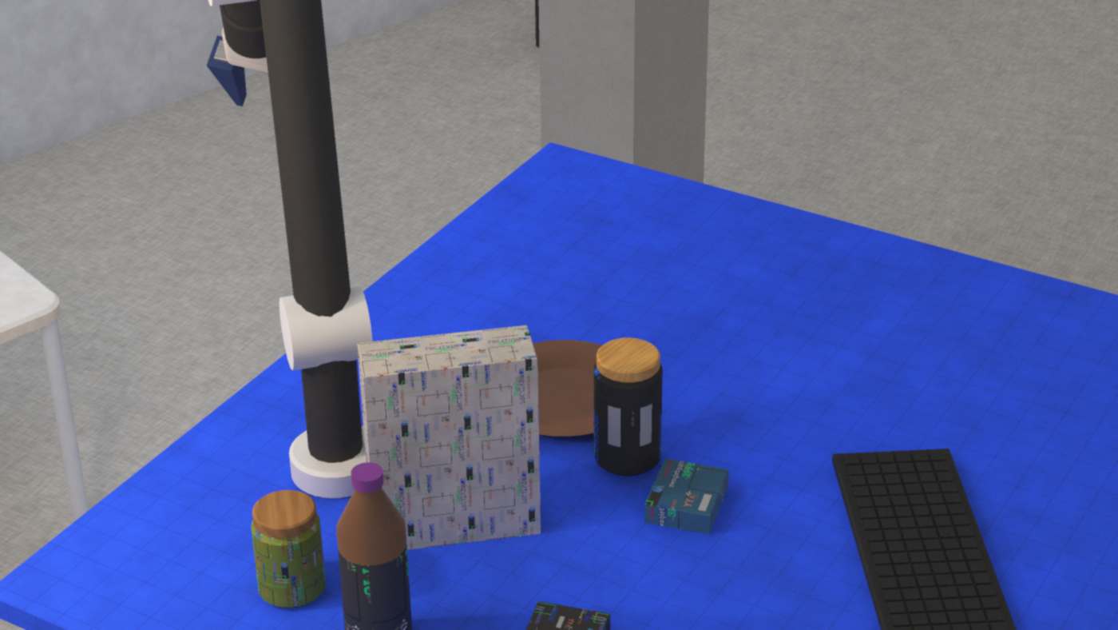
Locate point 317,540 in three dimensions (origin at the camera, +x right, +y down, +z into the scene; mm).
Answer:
(-241, 224, 2096)

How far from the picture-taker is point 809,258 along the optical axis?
268.7 cm

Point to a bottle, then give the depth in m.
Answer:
[373,556], 1.974 m

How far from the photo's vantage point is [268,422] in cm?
239.5

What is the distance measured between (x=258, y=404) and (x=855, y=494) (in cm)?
69.5

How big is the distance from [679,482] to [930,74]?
115.39 inches

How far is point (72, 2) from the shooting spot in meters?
4.608

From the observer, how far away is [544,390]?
2436mm

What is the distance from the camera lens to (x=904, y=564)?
2.147 metres

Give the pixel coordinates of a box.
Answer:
(455, 432)

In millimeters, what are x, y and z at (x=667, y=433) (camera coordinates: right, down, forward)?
(122, 134, 2369)

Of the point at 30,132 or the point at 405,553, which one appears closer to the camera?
the point at 405,553

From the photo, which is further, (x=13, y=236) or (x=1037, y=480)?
(x=13, y=236)

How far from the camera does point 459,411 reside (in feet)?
6.940

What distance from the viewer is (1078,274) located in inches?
165.87

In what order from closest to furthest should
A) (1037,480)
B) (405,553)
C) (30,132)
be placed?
(405,553), (1037,480), (30,132)

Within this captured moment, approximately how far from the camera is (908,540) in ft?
7.138

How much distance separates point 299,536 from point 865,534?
1.925 feet

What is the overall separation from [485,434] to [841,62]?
308.7 centimetres
